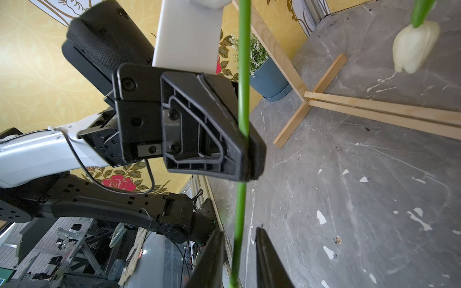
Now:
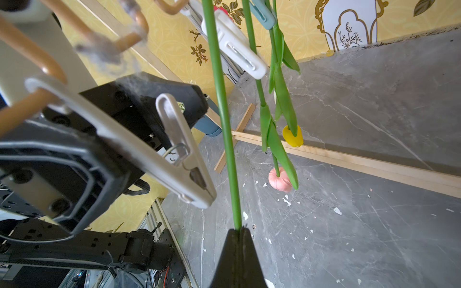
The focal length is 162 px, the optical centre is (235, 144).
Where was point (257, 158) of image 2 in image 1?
[347, 134]
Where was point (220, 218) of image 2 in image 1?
[278, 208]
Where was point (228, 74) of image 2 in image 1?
[301, 20]
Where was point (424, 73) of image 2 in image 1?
out of view
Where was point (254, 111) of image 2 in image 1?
[344, 66]
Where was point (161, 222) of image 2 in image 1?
[203, 190]
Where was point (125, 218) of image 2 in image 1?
[171, 176]
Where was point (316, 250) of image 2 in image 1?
out of view
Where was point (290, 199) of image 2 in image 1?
[430, 219]
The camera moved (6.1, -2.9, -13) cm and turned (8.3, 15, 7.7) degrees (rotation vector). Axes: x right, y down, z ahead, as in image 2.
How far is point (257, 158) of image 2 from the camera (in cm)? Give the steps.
In image 1: (347, 134)
Lens distortion: small
With the camera's turn undone = (347, 134) rotated by (-8.3, -15, -7.7) degrees = (292, 147)
Parallax in x = 292 - 257 = 35 px
Pixels from centre = 292 - 235 = 57 px
Depth = (focal length × move right - pixels from centre × move ahead) / parallax = (162 × 6.1 - 57 × (-13)) / 35 = (988.2 - (-741)) / 35 = 1729.2 / 35 = 49.4 cm
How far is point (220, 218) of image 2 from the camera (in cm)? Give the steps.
In image 1: (278, 208)
Lens distortion: small, but non-square pixels can throw off triangulation
Depth by eye ≈ 46.0 cm
